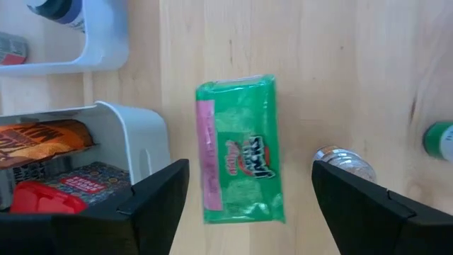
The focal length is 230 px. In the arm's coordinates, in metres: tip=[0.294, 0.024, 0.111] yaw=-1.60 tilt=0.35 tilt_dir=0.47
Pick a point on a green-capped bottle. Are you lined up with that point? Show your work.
Green-capped bottle: at (437, 137)
Going straight down, the gripper lands at: (260, 144)
Error right in the image ~ 0.145 m
Error up in the image ~ 0.009 m
Image right, in the arm's axes = (cos(yaw), sin(yaw)) = (cos(-1.60), sin(-1.60)) = (-0.029, -1.000)
Image up, in the arm's axes = (-sin(yaw), cos(yaw)) = (1.000, -0.029)
Move = error right * image right + error up * image up = 0.145 * (-0.029, -1.000) + 0.009 * (1.000, -0.029) = (0.005, -0.145) m
Goal = tip + move = (0.294, 0.024) + (0.005, -0.145) = (0.299, -0.121) m
Length of the move = sqrt(0.005**2 + (-0.145)**2) = 0.145 m
Lined up (within 0.02 m)? 0.145 >= 0.02, so no
